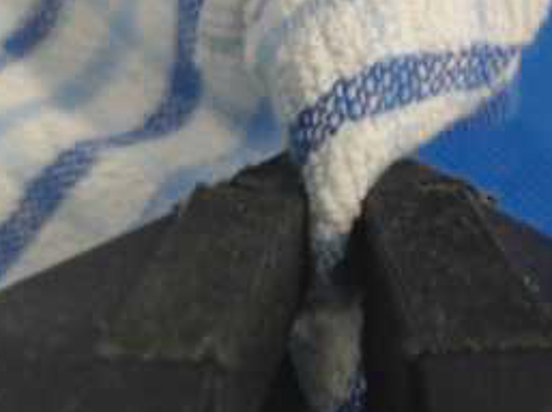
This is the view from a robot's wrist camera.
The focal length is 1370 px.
- Depth reading at the towel at (370, 43)? Tell me briefly. If it isn't there, say "absent".
- The depth is 5.1 inches.
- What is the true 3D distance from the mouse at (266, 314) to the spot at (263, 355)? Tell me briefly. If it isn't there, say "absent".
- absent
- camera to the spot at (548, 335) distance pls
Tell me briefly.
- Roughly 3.8 inches.
- If I'm looking through this camera, how far away is the spot at (417, 305)? Tell me briefly.
- It's about 4.1 inches away.
